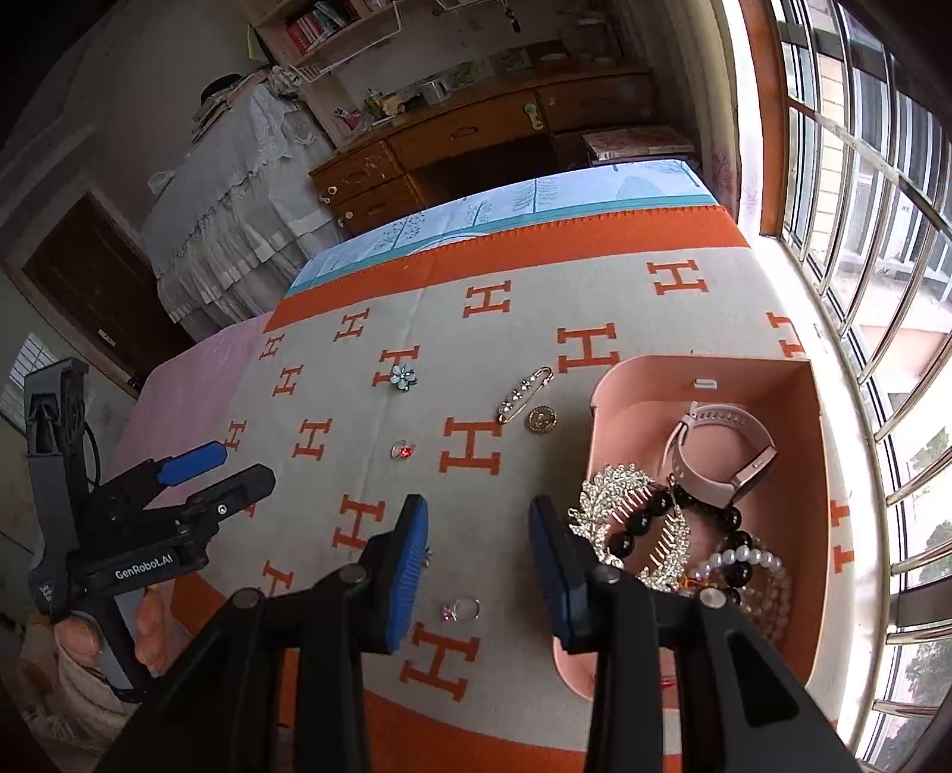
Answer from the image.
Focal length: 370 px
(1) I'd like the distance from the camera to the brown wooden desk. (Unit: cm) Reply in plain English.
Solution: The distance between the lens and the brown wooden desk is 82.4 cm.
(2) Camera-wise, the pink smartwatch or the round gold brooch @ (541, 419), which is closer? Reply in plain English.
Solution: Of the pink smartwatch and the round gold brooch @ (541, 419), the lower depth value goes to the pink smartwatch.
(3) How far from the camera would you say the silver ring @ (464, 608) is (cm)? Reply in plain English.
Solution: From the look of it, the silver ring @ (464, 608) is 19.7 cm from the camera.
